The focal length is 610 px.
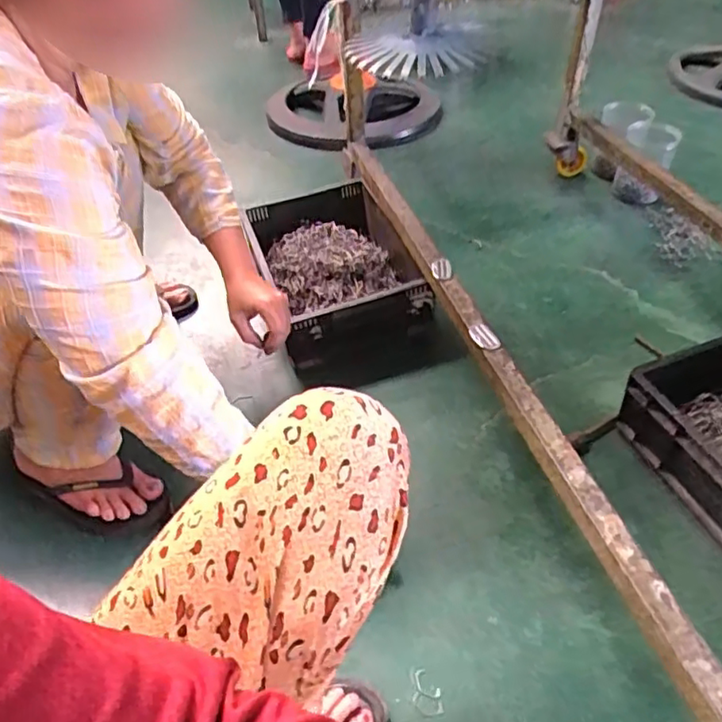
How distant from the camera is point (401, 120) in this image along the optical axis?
153.9 cm

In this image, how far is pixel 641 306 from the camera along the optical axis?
1049 mm

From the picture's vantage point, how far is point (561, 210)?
4.238 feet

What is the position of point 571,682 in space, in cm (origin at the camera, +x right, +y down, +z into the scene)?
(22.0, 33.6, 63.5)

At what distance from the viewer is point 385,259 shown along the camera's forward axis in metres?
1.07

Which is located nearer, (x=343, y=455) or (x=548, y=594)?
(x=343, y=455)

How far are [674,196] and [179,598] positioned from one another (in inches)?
42.98

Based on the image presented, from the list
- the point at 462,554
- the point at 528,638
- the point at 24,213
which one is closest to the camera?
the point at 24,213

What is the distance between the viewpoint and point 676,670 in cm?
49.9

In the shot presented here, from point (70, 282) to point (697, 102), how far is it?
1.95 m

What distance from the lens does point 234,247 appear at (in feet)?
2.79

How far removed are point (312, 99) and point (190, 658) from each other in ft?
5.25

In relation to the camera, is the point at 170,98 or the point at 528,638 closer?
the point at 528,638

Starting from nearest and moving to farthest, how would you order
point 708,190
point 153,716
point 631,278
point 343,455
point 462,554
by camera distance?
point 153,716 < point 343,455 < point 462,554 < point 631,278 < point 708,190

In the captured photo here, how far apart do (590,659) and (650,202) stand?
3.309 feet

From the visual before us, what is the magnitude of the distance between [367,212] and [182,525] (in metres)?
0.88

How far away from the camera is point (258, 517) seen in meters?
0.37

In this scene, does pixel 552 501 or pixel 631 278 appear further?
pixel 631 278

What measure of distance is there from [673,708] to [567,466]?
26.5 centimetres

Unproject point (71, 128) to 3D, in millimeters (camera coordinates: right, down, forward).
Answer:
(-238, -191, 499)

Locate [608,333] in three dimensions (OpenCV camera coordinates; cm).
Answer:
(41.2, -4.6, 101.2)

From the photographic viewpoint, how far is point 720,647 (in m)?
0.67

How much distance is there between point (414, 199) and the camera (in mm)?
1125
